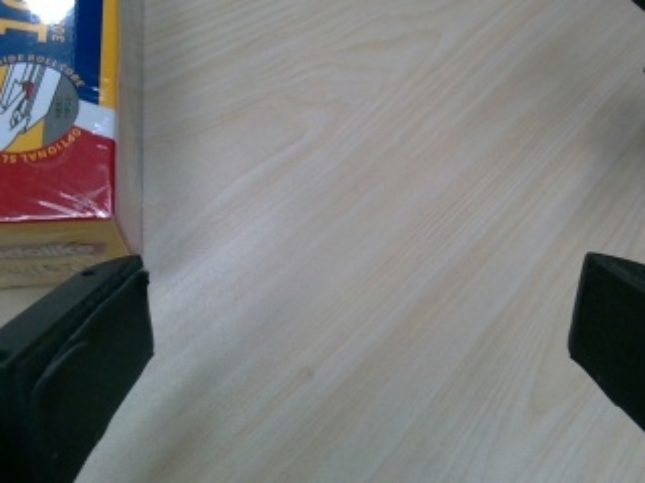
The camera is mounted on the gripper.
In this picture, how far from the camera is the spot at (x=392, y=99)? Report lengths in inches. 9.3
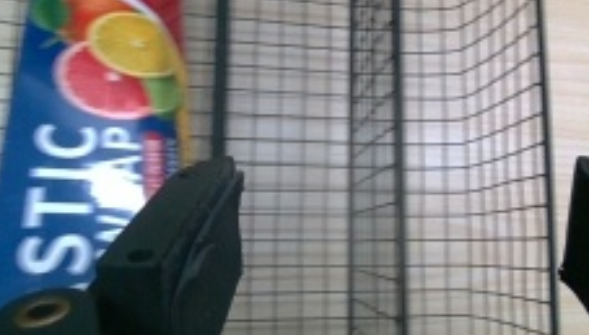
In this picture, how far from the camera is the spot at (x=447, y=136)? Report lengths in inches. 13.4
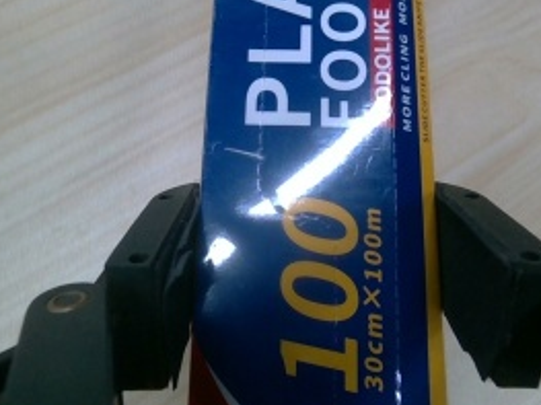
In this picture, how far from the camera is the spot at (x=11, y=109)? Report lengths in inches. 5.5
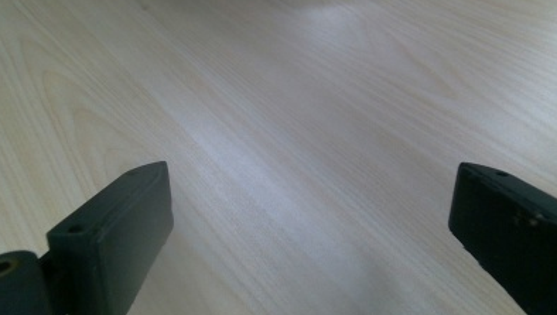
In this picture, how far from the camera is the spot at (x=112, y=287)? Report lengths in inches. 2.5
